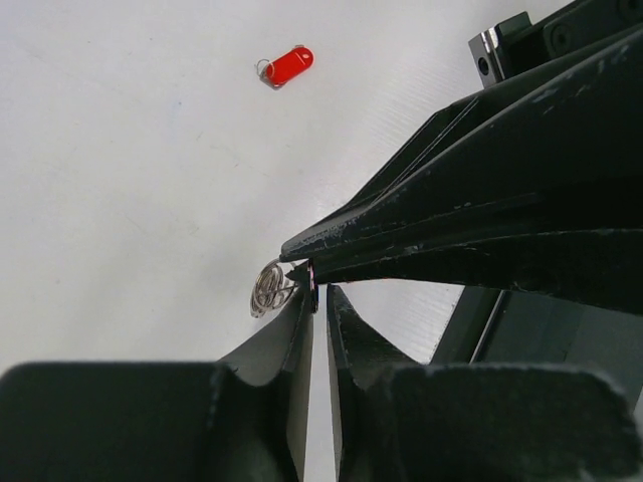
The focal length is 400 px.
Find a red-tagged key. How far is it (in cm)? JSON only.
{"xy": [291, 64], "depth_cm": 35.8}
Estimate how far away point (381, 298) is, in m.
0.33
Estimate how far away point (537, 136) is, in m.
0.07
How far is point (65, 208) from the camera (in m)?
0.33
